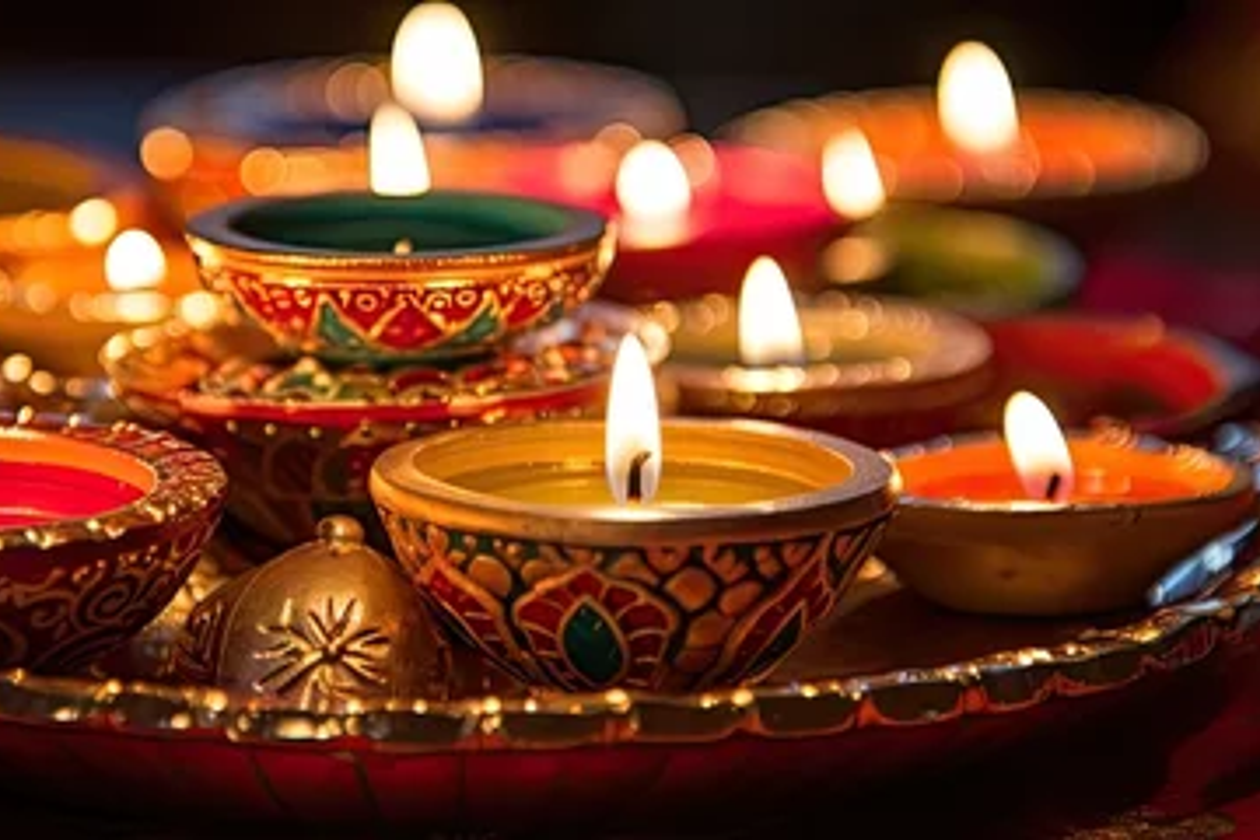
* **the red candle located at (687, 211) camera range:** 36.1 inches
* **point (33, 554) depth from viewpoint:** 24.7 inches
* **estimated depth of the blurred diya in background located at (344, 411):** 27.7 inches
* **distance from camera to the teal painted bowl located at (635, 561):** 24.3 inches
* **distance camera to point (691, 561):** 24.4 inches
* **sensor-to-point (1104, 540) distance:** 27.1 inches
* **lens-to-point (897, 264) distance:** 38.4 inches
